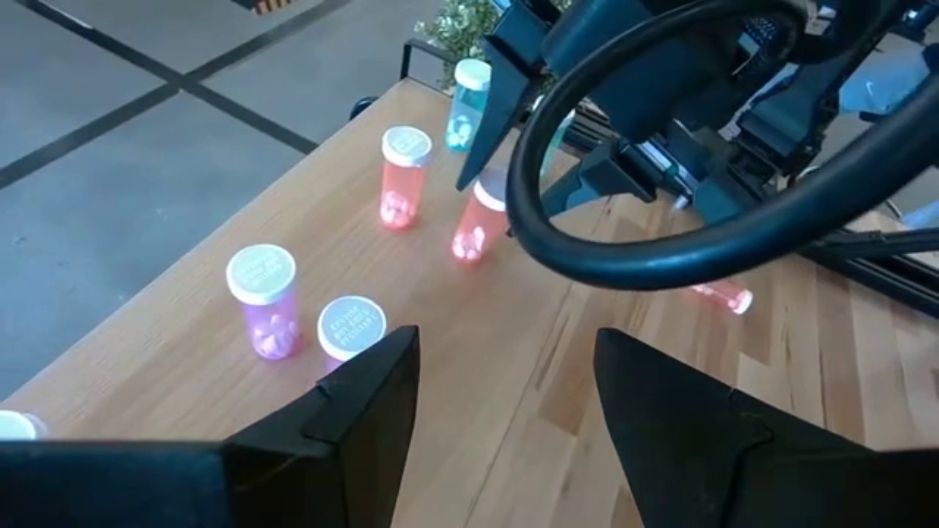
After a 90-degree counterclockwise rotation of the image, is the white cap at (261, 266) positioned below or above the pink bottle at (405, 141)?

Below

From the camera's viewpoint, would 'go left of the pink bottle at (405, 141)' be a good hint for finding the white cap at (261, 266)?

Yes

